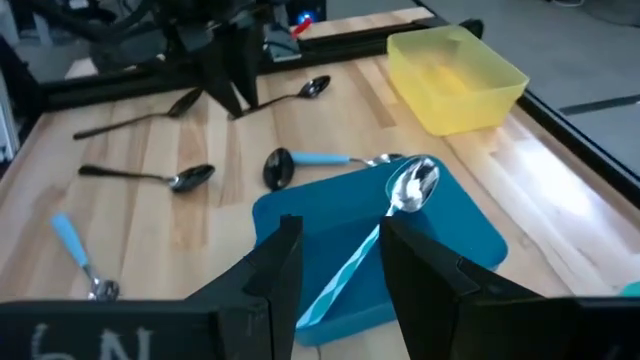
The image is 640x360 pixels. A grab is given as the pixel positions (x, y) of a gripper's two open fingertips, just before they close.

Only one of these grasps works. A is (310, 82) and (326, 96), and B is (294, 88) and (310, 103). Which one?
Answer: A

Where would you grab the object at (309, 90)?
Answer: [[296, 84], [336, 93]]

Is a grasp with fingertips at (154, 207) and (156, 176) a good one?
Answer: No

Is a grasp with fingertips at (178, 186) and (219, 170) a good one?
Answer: No

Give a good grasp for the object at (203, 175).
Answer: [[189, 163], [198, 196]]

